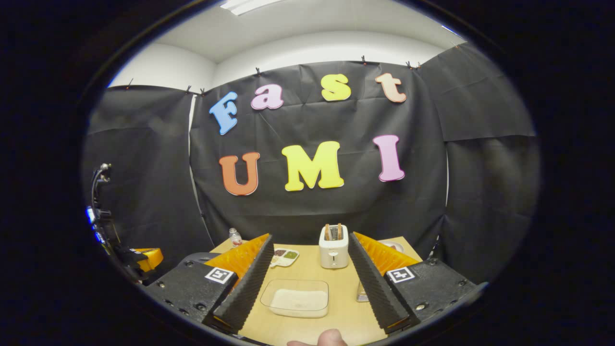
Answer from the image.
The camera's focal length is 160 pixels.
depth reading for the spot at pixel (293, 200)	92.5 cm
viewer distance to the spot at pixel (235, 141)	94.9 cm
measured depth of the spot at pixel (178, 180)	76.7 cm
